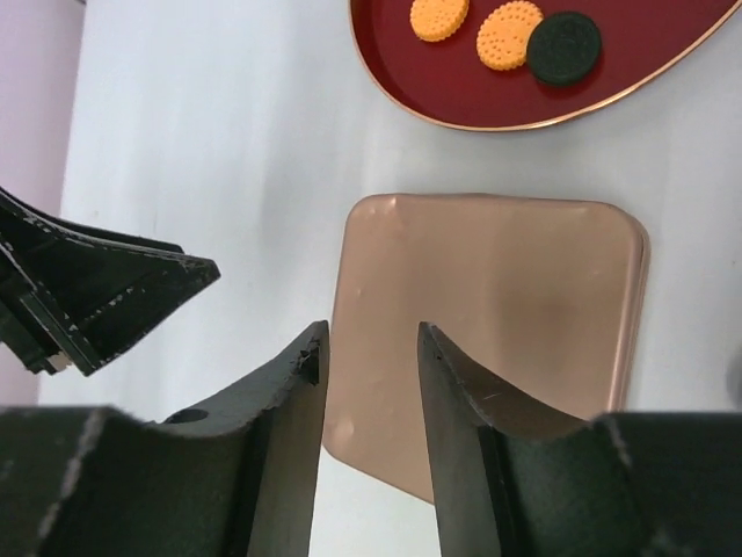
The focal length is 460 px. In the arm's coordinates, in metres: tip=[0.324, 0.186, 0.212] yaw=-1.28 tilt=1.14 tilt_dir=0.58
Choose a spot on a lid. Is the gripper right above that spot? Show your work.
Lid: at (499, 302)
Where the gripper would land: (492, 342)
Error right in the picture ≈ 0.004 m
Error up in the picture ≈ 0.022 m
Picture right, in the arm's axes = (cos(yaw), sin(yaw)) = (cos(-1.28), sin(-1.28)) = (0.287, -0.958)
Picture up, in the arm's axes = (-sin(yaw), cos(yaw)) = (0.958, 0.287)
Move = error right × picture right + error up × picture up = 0.004 × (0.287, -0.958) + 0.022 × (0.958, 0.287) = (0.022, 0.002) m
New position = tip + move = (0.324, 0.186) + (0.022, 0.002) = (0.346, 0.188) m
Length of the move = √(0.022² + 0.002²) = 0.022 m
Lined up (within 0.02 m)? 0.022 ≥ 0.02, so no
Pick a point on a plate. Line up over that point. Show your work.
Plate: at (464, 99)
Where the gripper would land: (492, 342)
Error right in the picture ≈ -0.030 m
Error up in the picture ≈ 0.184 m
Picture right, in the arm's axes = (cos(yaw), sin(yaw)) = (cos(-1.28), sin(-1.28)) = (0.287, -0.958)
Picture up, in the arm's axes = (-sin(yaw), cos(yaw)) = (0.958, 0.287)
Move = error right × picture right + error up × picture up = -0.030 × (0.287, -0.958) + 0.184 × (0.958, 0.287) = (0.168, 0.082) m
New position = tip + move = (0.324, 0.186) + (0.168, 0.082) = (0.492, 0.268) m
Length of the move = √(0.168² + 0.082²) = 0.187 m
Already lined up (within 0.02 m)? 0.187 ≥ 0.02, so no
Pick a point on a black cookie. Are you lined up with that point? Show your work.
Black cookie: at (564, 46)
Where the gripper would land: (492, 342)
Error right in the picture ≈ 0.044 m
Error up in the picture ≈ 0.190 m
Picture right, in the arm's axes = (cos(yaw), sin(yaw)) = (cos(-1.28), sin(-1.28)) = (0.287, -0.958)
Picture up, in the arm's axes = (-sin(yaw), cos(yaw)) = (0.958, 0.287)
Move = error right × picture right + error up × picture up = 0.044 × (0.287, -0.958) + 0.190 × (0.958, 0.287) = (0.195, 0.012) m
New position = tip + move = (0.324, 0.186) + (0.195, 0.012) = (0.519, 0.198) m
Length of the move = √(0.195² + 0.012²) = 0.195 m
Lined up (within 0.02 m)? 0.195 ≥ 0.02, so no
